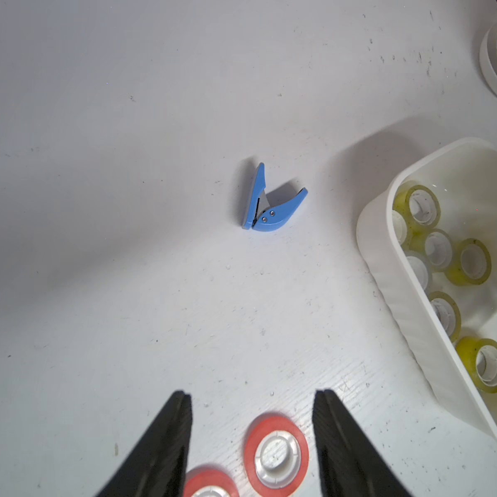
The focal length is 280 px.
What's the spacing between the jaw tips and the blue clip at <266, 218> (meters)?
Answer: Something like 0.168m.
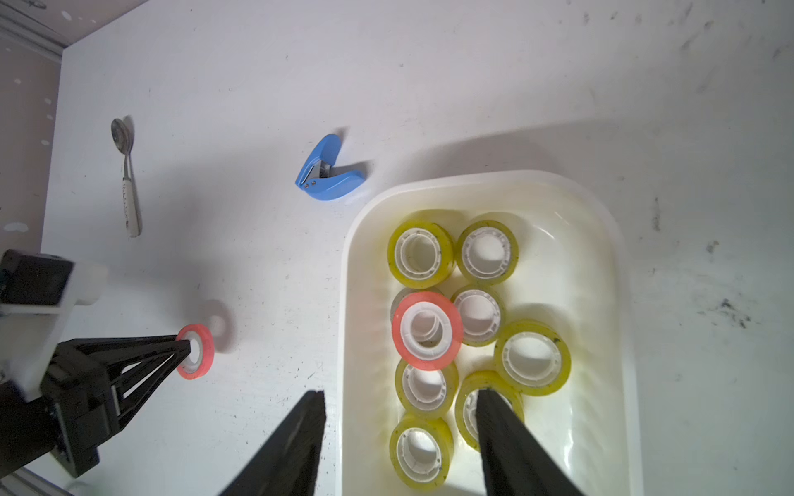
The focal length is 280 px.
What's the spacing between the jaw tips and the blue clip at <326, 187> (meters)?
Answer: Something like 0.200m.
